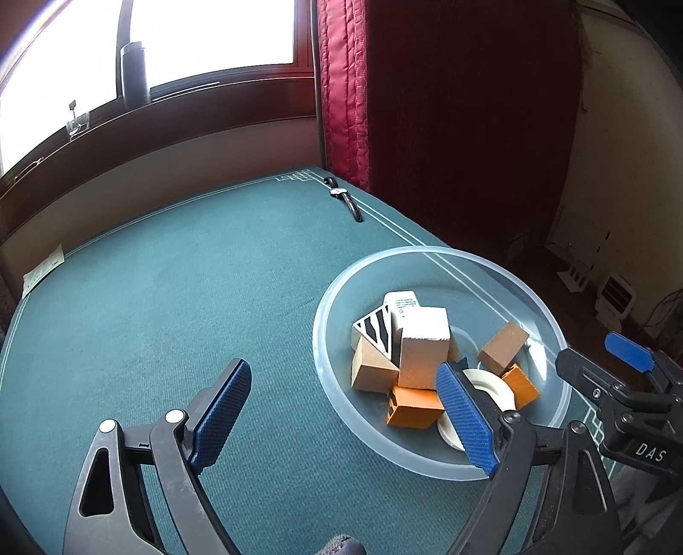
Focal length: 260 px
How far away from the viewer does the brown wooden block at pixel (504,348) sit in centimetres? 19.7
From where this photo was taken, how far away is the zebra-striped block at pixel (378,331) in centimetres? 19.8
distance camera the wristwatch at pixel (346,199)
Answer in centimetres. 41.6
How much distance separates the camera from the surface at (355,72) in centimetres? 35.0
